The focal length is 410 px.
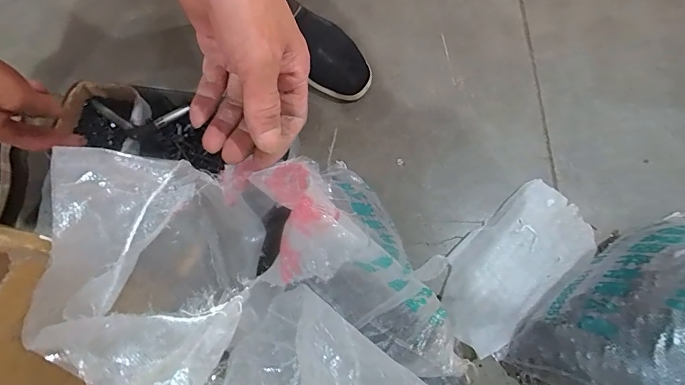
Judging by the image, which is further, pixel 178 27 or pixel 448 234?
pixel 178 27

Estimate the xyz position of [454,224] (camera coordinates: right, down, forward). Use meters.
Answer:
(0.157, 0.045, 0.570)

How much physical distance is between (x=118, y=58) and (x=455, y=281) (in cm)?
62.8

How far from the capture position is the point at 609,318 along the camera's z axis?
0.435 metres

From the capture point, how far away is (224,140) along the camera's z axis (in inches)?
11.73

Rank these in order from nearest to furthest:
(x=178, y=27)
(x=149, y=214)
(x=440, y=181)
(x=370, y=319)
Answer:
(x=149, y=214)
(x=370, y=319)
(x=440, y=181)
(x=178, y=27)

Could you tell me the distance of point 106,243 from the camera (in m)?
0.344

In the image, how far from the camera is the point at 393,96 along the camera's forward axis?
63.1 cm

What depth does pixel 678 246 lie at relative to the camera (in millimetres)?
451

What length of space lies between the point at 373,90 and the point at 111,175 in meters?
0.402

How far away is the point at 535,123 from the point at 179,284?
55.0 cm

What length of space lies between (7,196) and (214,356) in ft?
1.556

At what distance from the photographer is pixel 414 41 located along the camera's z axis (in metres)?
0.674

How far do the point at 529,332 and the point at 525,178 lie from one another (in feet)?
0.707

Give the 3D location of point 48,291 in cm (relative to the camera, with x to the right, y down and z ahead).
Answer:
(-22.4, 7.5, 30.8)

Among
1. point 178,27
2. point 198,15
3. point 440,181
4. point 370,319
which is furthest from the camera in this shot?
point 178,27

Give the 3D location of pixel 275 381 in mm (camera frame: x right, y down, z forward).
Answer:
(-64, 181, 387)

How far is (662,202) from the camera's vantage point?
0.596 meters

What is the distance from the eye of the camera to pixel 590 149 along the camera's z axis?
0.611 metres

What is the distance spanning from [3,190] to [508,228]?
27.26 inches

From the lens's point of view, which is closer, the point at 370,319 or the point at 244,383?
the point at 244,383

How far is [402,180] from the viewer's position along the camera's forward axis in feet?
1.962

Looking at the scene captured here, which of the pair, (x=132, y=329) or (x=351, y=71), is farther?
(x=351, y=71)
